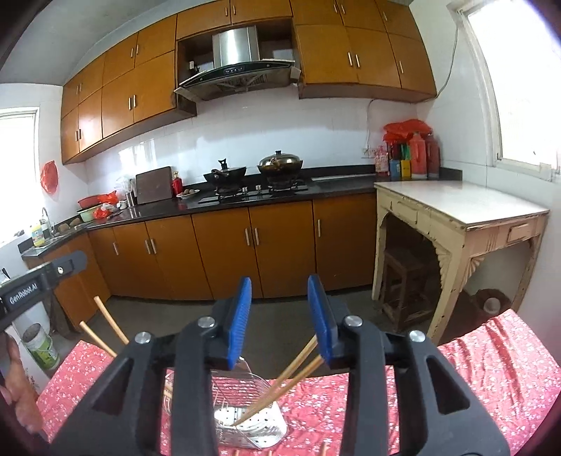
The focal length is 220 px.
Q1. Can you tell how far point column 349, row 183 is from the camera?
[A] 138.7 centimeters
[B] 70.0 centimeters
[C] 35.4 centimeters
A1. A

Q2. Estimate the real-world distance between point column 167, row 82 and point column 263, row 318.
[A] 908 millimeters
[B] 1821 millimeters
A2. B

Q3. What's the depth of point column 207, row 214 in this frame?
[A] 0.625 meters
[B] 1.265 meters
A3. B

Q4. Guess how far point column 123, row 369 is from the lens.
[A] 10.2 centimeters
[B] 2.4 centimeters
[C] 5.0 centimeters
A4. C

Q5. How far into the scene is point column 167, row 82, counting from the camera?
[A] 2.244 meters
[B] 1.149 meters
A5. B

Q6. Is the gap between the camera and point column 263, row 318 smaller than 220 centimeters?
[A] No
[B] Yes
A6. B

